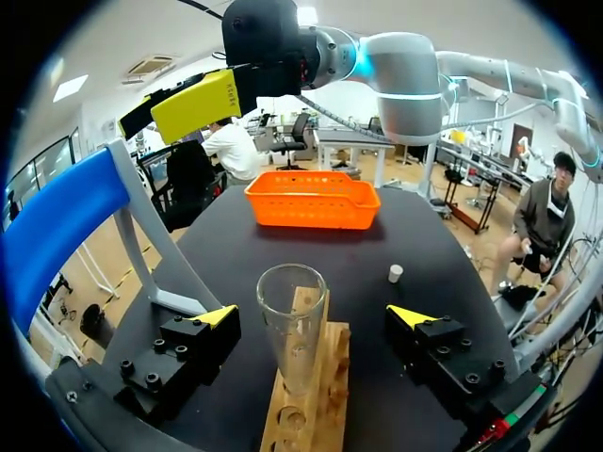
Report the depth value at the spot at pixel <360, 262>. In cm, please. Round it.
36 cm
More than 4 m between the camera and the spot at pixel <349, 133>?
Nope
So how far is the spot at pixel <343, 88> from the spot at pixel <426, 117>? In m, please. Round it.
5.13 m
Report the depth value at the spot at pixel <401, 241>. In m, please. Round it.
0.41 m
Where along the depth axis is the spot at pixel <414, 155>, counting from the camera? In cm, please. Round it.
386 cm
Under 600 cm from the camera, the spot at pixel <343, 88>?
Yep
